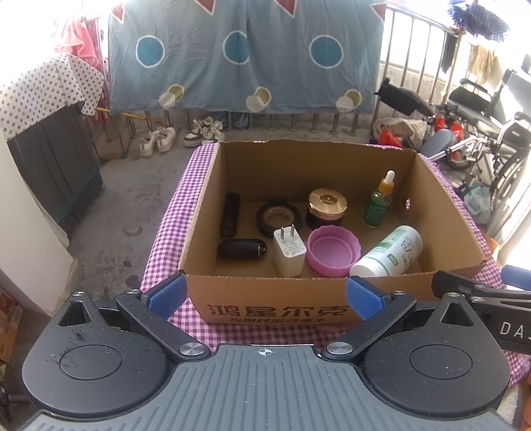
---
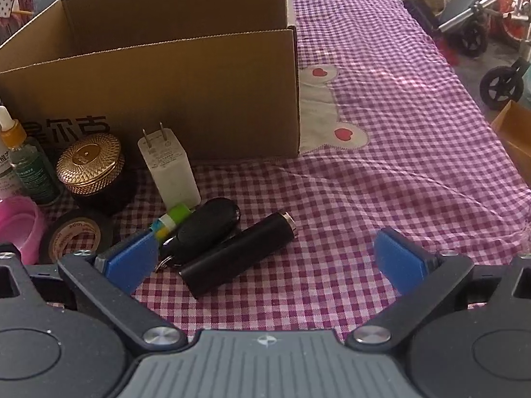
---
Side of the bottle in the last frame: left.
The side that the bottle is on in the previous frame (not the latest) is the right.
